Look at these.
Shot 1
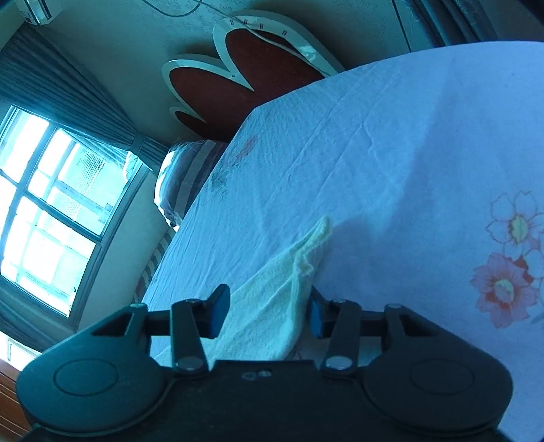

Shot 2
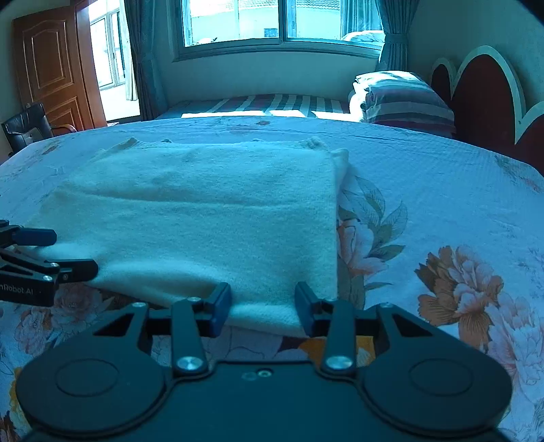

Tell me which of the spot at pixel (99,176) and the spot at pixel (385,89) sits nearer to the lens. The spot at pixel (99,176).
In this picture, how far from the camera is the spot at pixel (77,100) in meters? About 1.83 meters.
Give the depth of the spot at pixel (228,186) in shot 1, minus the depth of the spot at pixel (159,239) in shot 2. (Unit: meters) 0.21 meters.
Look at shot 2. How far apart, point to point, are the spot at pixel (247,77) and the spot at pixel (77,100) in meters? About 1.84 meters.
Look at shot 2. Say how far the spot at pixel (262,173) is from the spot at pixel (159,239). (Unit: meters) About 0.13 meters.
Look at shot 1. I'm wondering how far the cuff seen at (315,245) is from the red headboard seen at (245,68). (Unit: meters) About 0.86 meters.
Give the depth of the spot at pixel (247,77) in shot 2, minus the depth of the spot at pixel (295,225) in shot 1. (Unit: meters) 1.51 meters.
